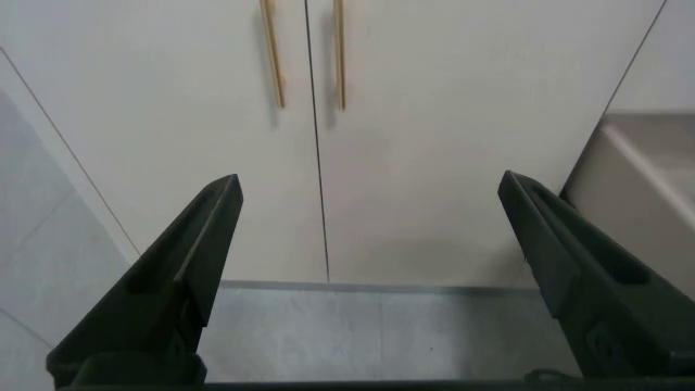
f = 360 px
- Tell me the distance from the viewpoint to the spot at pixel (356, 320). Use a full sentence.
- From the viewpoint of this photo, the spot at pixel (356, 320) is 0.802 m away.
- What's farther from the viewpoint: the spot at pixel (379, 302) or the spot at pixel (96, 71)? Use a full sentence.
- Of the spot at pixel (379, 302) and the spot at pixel (96, 71), the more distant from the viewpoint is the spot at pixel (379, 302).
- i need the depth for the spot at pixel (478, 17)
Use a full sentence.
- The spot at pixel (478, 17) has a depth from the camera of 0.399 m.
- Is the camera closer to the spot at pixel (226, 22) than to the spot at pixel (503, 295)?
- Yes
